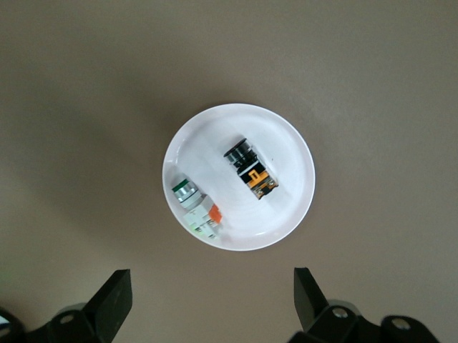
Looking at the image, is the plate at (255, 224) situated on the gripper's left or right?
Right.
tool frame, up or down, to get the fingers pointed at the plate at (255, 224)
Down.
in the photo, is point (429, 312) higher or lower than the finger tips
Lower.
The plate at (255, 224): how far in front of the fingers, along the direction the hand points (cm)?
Approximately 19.4 centimeters.
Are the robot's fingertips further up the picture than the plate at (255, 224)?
No.
